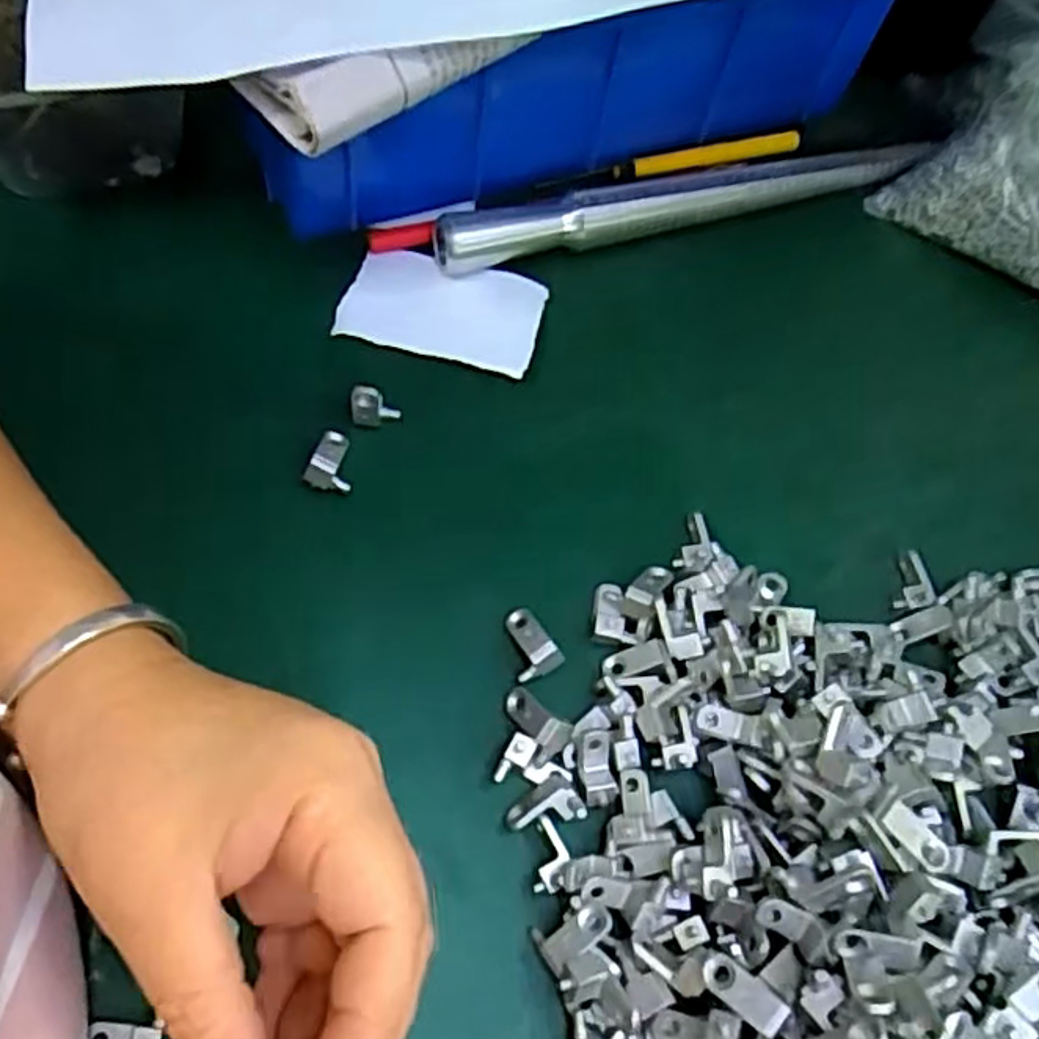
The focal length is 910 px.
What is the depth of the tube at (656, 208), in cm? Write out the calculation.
Edge pixels: (435, 249), (930, 155)
Physical size ≈ 21.2 cm
Size in the image = √((930 - 435)² + (249 - 155)²) = 504 px
Depth = focal length · physical size / size in the image = 910 · 21.2 / 504 = 38.3 cm
